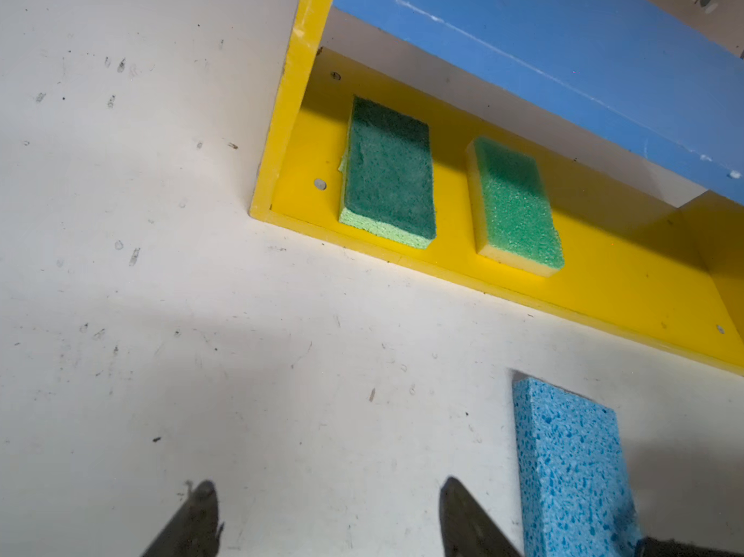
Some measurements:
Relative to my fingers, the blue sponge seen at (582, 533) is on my right.
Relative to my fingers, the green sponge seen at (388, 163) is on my right.
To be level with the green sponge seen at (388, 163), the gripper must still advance 9in.
